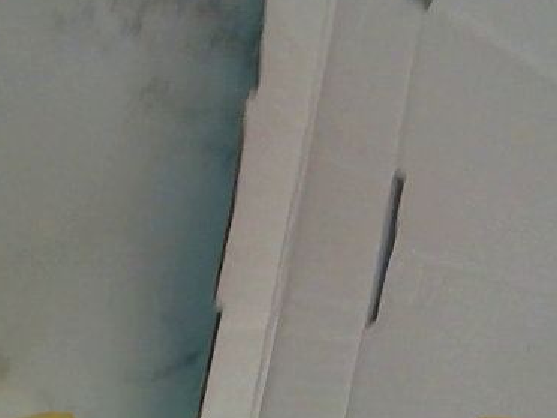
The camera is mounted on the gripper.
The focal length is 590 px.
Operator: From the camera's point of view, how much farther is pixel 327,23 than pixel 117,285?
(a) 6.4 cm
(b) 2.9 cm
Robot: b
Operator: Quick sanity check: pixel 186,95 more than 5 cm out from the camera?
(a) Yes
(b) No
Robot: a
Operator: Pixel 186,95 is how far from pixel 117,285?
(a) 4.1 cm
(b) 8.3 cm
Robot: a
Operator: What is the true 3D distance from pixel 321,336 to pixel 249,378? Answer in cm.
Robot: 2.2 cm
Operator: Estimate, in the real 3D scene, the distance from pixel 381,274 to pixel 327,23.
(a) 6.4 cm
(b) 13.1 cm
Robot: a
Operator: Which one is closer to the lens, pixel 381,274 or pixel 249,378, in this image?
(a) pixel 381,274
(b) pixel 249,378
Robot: b
